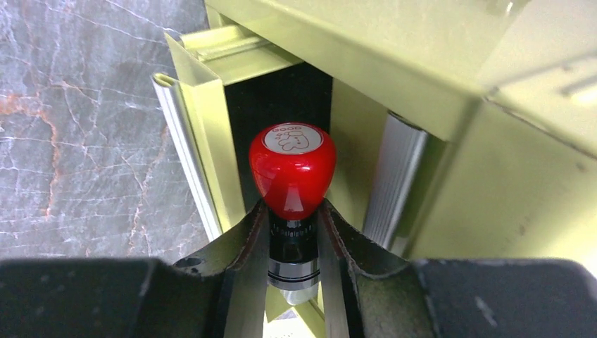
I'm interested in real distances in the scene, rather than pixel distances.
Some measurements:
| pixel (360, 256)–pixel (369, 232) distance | 0.05 m. |
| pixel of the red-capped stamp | (292, 169) |
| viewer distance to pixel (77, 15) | 0.13 m. |
